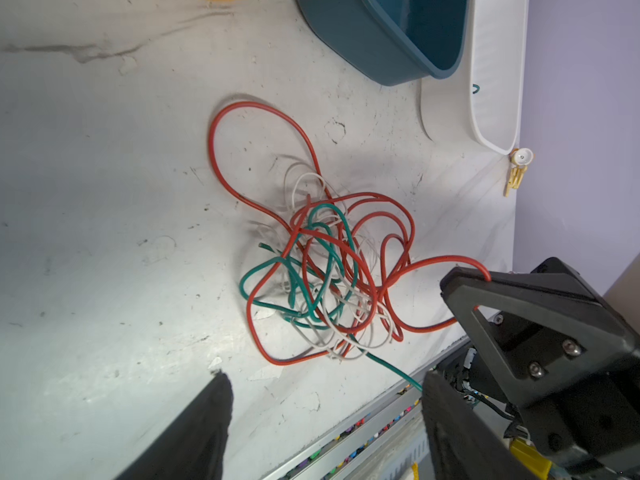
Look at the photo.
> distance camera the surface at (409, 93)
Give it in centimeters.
30.5 centimeters
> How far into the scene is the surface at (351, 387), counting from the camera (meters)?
0.278 meters
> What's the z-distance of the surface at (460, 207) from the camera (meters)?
0.410 meters
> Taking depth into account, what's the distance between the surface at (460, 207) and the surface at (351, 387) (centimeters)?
29.6 centimeters
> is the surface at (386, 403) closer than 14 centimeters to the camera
Nope
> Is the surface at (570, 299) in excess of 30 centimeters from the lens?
Nope
